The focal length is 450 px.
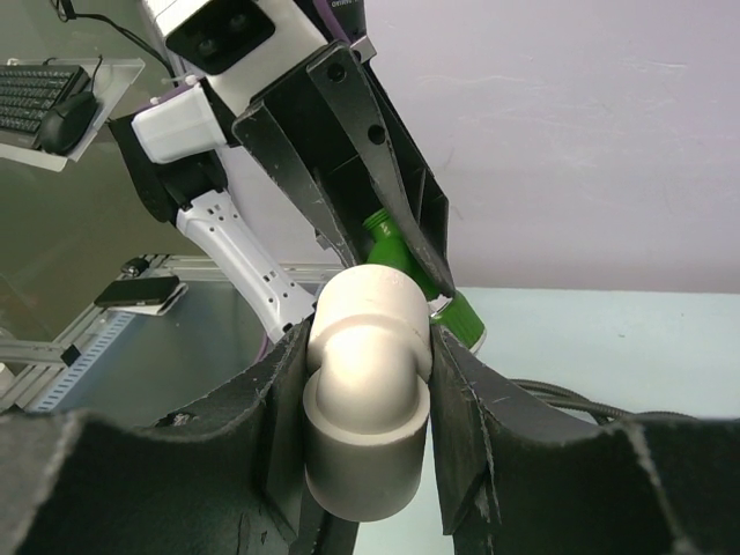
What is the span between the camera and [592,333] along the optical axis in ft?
2.18

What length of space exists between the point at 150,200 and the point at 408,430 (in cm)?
51.1

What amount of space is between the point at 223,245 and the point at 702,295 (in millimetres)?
710

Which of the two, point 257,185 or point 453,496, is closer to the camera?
point 453,496

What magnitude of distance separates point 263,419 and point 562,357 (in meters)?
0.63

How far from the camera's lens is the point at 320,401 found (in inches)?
4.58

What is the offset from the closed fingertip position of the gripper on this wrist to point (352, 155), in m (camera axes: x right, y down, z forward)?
(-0.011, -0.082, 0.088)

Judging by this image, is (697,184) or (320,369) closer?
(320,369)

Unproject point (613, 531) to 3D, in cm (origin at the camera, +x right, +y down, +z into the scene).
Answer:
(1.9, 2.0, 3.5)

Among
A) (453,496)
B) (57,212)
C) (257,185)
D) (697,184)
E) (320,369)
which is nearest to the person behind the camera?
(453,496)

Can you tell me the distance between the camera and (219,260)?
54.3 cm

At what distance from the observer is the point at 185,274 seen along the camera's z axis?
0.92m

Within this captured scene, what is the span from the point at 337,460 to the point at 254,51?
0.631 ft

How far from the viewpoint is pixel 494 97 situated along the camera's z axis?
0.64 meters

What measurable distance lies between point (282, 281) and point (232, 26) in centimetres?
36.6

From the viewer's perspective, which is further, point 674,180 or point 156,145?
point 674,180

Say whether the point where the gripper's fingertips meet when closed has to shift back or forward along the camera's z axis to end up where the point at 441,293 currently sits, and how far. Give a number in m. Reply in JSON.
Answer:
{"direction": "forward", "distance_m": 0.058}

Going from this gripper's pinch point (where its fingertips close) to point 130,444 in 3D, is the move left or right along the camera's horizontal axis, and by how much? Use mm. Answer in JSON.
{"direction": "left", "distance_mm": 21}

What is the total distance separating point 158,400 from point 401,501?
2.091 feet

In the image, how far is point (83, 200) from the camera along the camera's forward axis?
1.15 meters

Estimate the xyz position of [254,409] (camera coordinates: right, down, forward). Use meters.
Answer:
(-0.021, 0.023, 0.079)

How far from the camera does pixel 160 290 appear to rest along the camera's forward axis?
0.85 metres

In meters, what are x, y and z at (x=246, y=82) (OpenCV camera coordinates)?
(-0.064, -0.098, 0.223)

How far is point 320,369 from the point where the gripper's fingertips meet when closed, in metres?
0.03

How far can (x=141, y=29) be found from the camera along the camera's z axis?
0.66 metres

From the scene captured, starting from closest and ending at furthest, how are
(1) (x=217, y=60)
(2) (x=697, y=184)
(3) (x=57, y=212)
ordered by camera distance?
1. (1) (x=217, y=60)
2. (2) (x=697, y=184)
3. (3) (x=57, y=212)

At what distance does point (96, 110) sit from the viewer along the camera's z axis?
2.007ft
